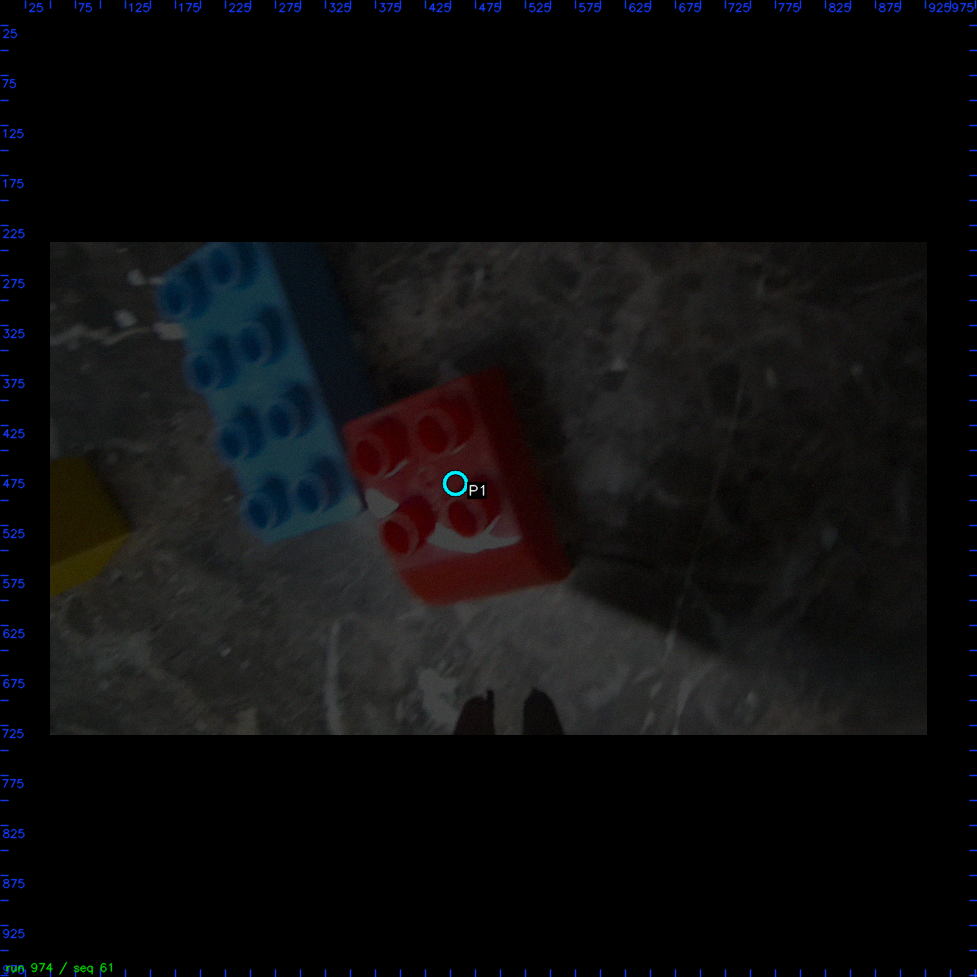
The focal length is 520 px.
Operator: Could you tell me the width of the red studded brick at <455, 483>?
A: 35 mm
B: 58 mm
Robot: A
